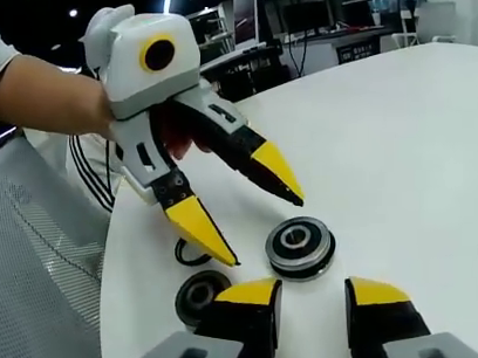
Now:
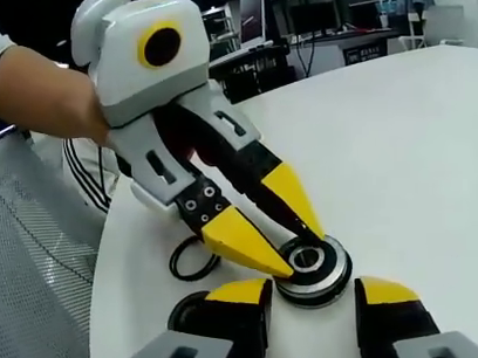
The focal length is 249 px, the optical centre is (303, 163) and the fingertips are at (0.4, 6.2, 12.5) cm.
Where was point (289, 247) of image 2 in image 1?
[282, 227]
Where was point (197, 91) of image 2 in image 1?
[190, 91]
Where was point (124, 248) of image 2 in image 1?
[129, 242]
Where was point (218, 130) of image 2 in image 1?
[212, 119]
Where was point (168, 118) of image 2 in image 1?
[167, 112]
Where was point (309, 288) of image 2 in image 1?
[296, 262]
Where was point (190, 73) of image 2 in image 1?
[183, 76]
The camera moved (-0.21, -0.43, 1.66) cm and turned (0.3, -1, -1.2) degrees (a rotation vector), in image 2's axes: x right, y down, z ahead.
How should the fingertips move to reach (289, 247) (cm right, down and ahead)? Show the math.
In image 1: (282, 227)
Lens distortion: too large to triangulate
Depth ≈ 13.2 cm
Right of the camera ≈ -0.8 cm
Down from the camera ≈ 4.7 cm
From the fingertips = (right, down, depth) − fingertips = (-0.8, 4.7, 13.2) − (0.4, 6.2, 12.5) = (-1.2, -1.5, 0.7) cm
Would the fingertips close on that exact spot? maybe
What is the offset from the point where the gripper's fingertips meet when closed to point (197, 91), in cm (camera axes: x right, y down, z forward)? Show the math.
In image 1: (190, 91)
Lens distortion: too large to triangulate
Depth ≈ 15.4 cm
Right of the camera ≈ -7.3 cm
Down from the camera ≈ -4.9 cm
From the fingertips = (right, down, depth) − fingertips = (-7.3, -4.9, 15.4) − (0.4, 6.2, 12.5) = (-7.7, -11.1, 2.9) cm
Would the fingertips close on that exact spot? no
